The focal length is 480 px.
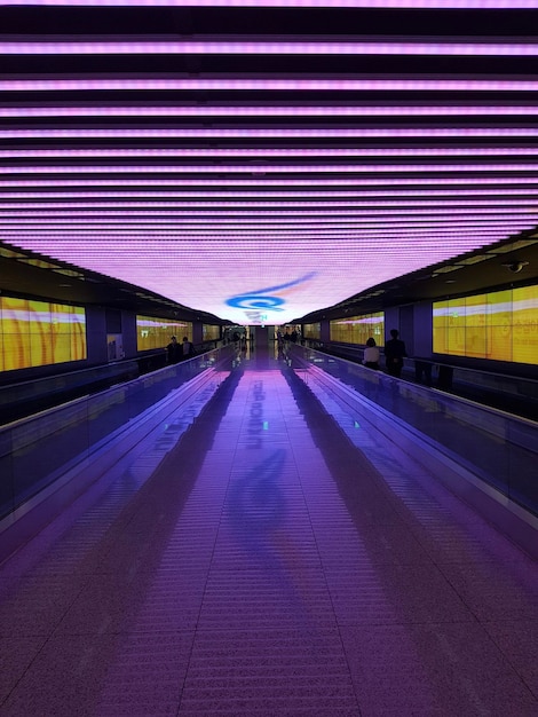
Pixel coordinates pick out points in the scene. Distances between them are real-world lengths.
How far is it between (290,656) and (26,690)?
131 centimetres

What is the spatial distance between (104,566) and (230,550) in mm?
969

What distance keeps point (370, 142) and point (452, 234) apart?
157 inches

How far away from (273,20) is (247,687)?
3610 millimetres

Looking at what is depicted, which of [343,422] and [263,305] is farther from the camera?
[263,305]

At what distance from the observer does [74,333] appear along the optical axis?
860 inches

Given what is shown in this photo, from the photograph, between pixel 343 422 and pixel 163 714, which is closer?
pixel 163 714

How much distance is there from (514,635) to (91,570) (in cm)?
282

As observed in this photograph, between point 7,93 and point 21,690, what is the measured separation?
3.78 meters

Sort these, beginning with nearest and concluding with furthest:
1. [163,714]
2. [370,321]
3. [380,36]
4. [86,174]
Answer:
1. [163,714]
2. [380,36]
3. [86,174]
4. [370,321]

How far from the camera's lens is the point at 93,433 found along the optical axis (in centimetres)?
630

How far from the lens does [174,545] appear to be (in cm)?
397

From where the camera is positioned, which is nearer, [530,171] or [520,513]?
[520,513]

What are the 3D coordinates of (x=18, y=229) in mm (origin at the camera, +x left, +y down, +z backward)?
(3618, -1863, -6914)

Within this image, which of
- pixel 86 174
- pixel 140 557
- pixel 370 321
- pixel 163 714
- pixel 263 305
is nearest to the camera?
pixel 163 714

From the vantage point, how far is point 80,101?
361 cm

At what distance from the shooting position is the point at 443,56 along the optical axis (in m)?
3.16

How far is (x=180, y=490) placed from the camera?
5.36 meters

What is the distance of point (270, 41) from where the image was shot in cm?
288

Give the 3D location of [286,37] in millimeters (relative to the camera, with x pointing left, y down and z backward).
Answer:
(-107, -1930, -2873)

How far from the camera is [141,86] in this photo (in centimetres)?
331

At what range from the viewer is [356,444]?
24.7 ft

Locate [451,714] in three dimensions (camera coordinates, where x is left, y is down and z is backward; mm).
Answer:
(-817, 1590, -2139)
